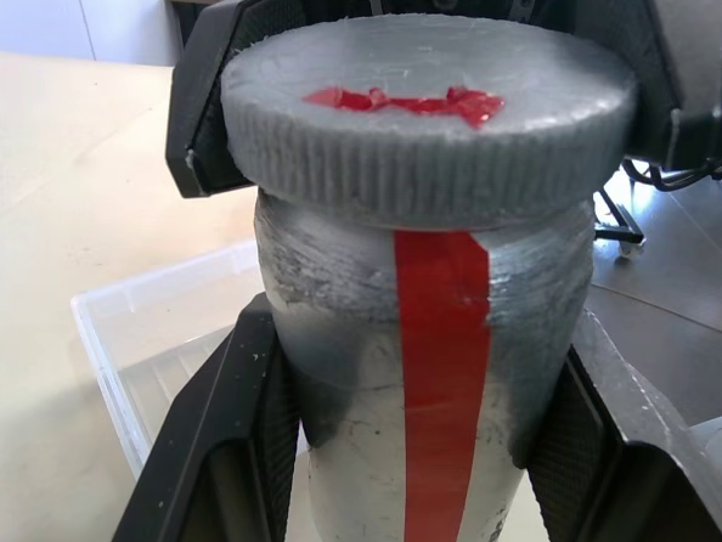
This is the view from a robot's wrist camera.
<question>The grey jar at (406, 376) is how far from the camera? In centimeters, please. Reply in plain English.</question>
<answer>Somewhere near 5.8cm.</answer>
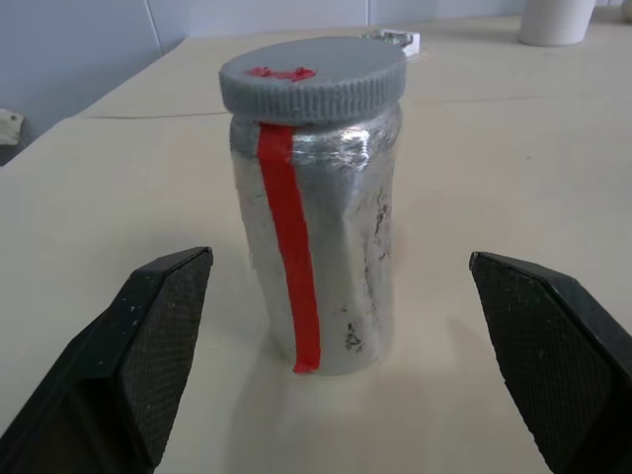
<question>Point (365, 151) is how far from the camera? In centimeters, please. Reply in plain English.</question>
<answer>Somewhere near 9.5cm.</answer>
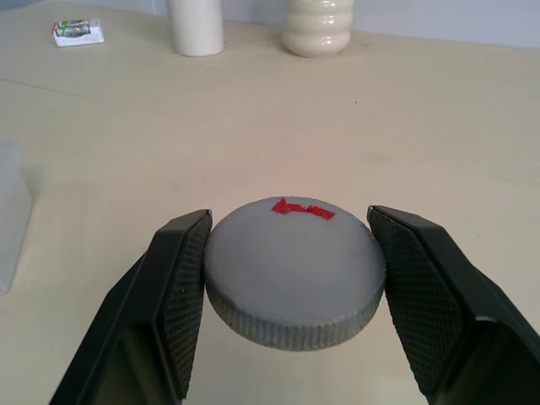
<question>The lid at (294, 272) is how far from the camera? In centimeters, please. Reply in plain English.</question>
<answer>Somewhere near 7.7cm.</answer>
